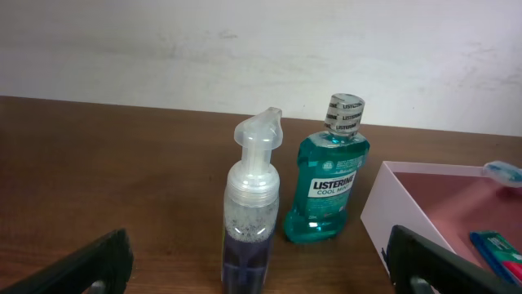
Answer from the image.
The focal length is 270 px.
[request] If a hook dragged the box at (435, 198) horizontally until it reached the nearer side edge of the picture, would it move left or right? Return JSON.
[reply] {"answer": "right"}
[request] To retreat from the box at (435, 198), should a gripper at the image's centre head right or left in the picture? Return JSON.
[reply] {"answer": "left"}
